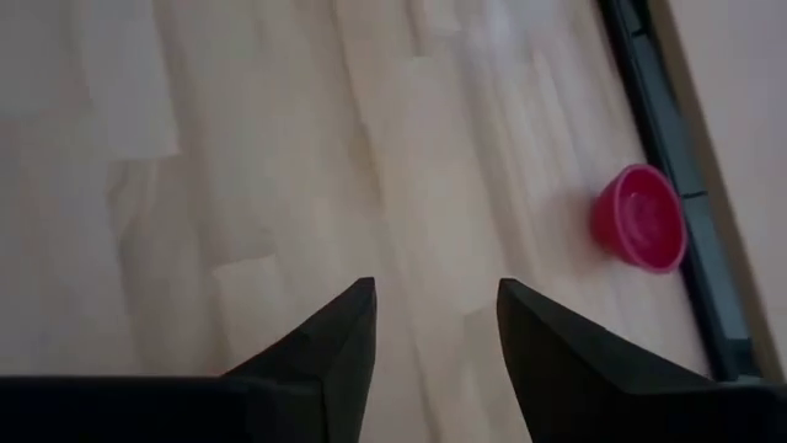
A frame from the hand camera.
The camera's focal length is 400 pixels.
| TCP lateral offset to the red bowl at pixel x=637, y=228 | Right 25.7 centimeters |
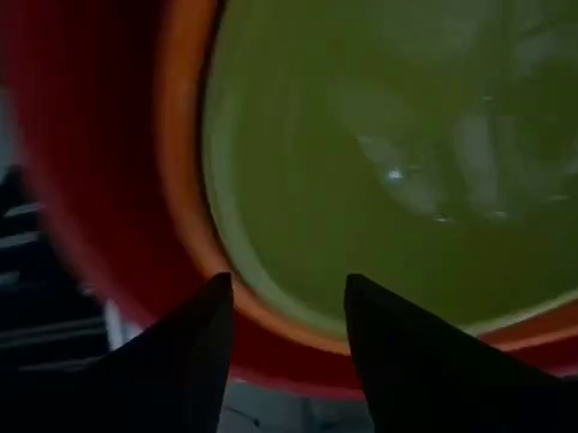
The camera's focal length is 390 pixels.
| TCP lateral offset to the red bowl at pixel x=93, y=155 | Left 5.1 centimeters |
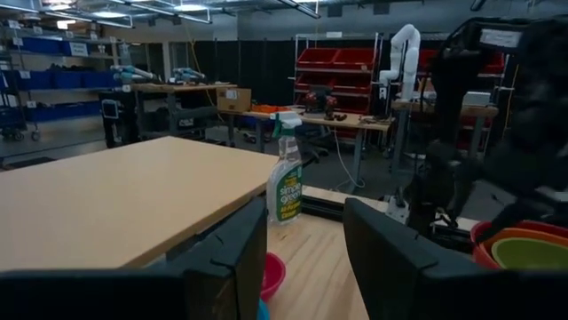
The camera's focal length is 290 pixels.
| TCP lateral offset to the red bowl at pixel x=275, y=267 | Left 3.0 centimeters |
